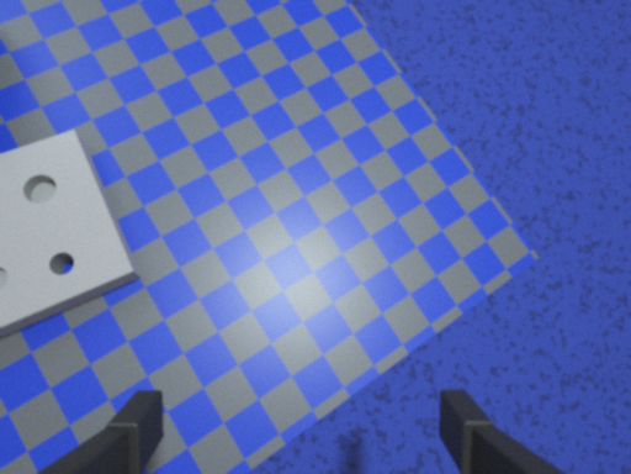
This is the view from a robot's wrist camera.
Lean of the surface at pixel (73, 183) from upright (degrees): 90°
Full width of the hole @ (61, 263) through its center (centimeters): 1.3 centimetres
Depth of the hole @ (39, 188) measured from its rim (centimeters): 1.0 centimetres
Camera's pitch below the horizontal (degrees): 73°
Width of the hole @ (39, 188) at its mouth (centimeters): 1.8 centimetres
